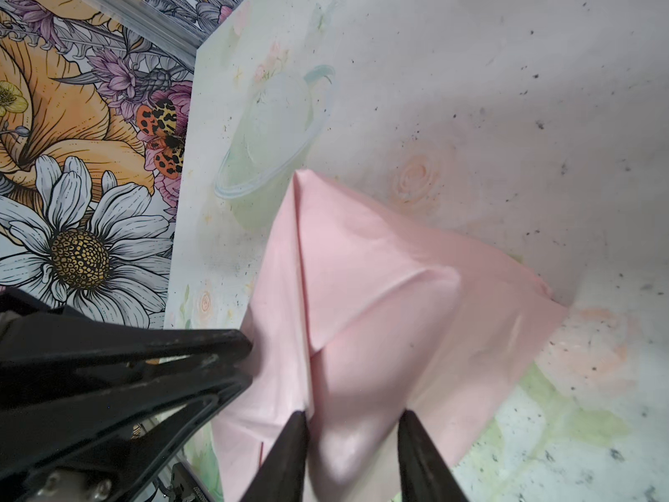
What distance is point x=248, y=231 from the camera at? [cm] 39.8 centimetres
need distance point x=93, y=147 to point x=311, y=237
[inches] 25.9 inches
